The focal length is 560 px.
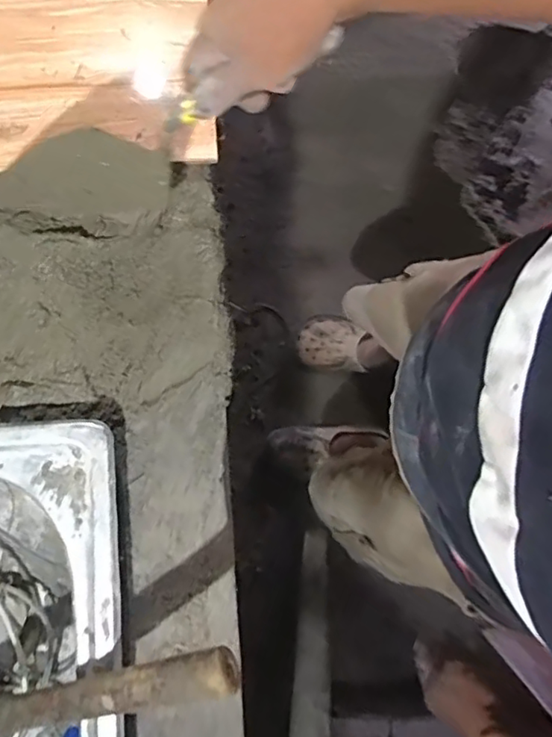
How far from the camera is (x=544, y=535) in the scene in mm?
313

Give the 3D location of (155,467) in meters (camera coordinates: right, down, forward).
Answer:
(-0.112, 0.076, 0.499)

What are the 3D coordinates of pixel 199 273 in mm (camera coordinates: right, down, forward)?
(-76, -95, 501)

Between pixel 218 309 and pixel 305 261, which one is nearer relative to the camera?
pixel 218 309

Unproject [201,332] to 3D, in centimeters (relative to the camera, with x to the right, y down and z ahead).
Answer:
(-7.4, -4.1, 50.5)

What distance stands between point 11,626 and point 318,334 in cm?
99.7

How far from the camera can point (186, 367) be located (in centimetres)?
50.3

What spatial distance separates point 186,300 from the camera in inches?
19.78

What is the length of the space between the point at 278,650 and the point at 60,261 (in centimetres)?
114.5

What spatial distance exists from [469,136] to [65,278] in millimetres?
1297

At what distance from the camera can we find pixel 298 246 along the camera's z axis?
148.8 centimetres

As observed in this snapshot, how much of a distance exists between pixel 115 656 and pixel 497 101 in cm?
167.2

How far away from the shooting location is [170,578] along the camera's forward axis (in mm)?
498

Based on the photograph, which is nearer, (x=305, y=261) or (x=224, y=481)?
(x=224, y=481)

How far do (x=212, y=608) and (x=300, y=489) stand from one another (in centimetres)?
92.7

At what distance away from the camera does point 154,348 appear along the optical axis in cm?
50.3

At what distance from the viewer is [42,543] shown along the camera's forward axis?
563 mm

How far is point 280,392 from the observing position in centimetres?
148.4

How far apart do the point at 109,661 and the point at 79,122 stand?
447 mm

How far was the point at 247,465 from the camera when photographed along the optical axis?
4.732 ft
